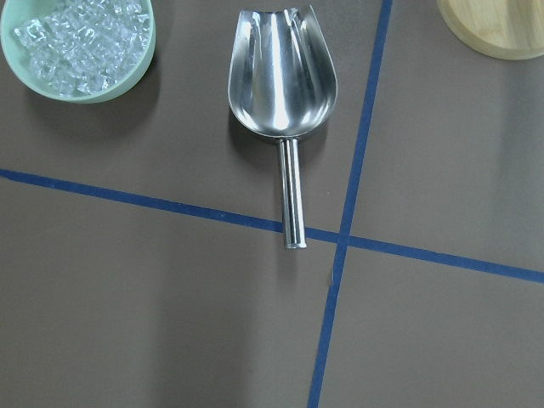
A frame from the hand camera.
**Question:** From where this photo was taken, how far away is pixel (43,166)?
**Answer:** 387 millimeters

**Question:** what is distance of pixel (418,388) to the camera
**Answer:** 364 millimeters

**Question:** Are the camera and pixel (127,297) separated by more than 800 millimeters? Reply YES or NO.
**Answer:** NO

**Question:** Tell me the distance between the camera and pixel (468,213).
**Answer:** 375 millimeters

**Question:** How far is pixel (113,296) from where the picture was taken?
**Answer:** 376 millimeters

**Question:** Not the pixel distance, the real one: how far is pixel (418,388) from pixel (43,166)?
**Answer:** 418 millimeters

